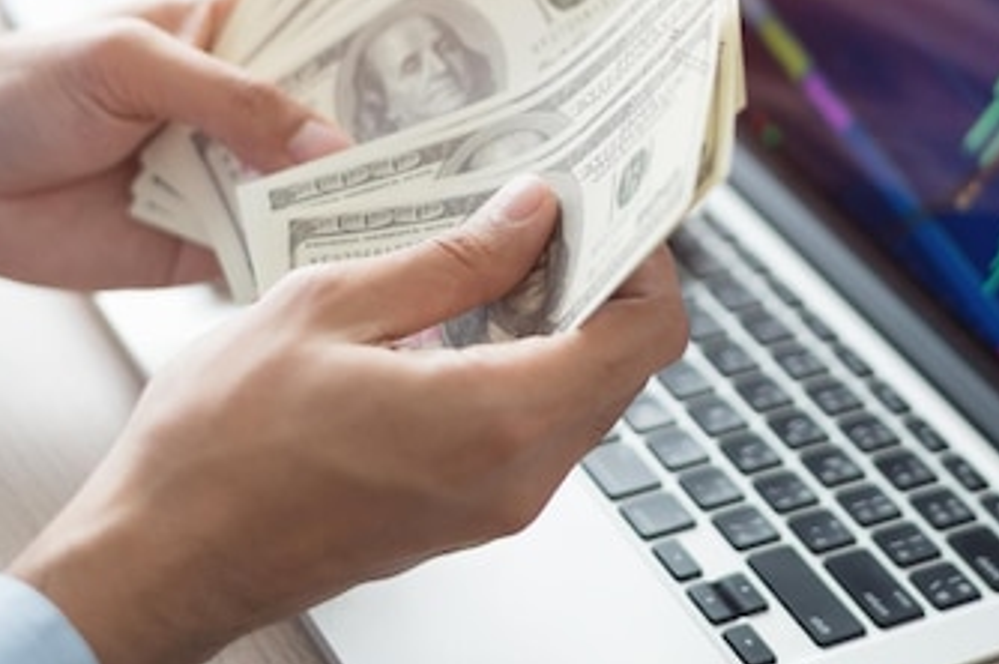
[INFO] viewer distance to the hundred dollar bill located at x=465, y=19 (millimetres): 963
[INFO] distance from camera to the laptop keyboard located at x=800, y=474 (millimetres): 915
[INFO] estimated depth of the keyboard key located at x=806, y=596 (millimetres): 875
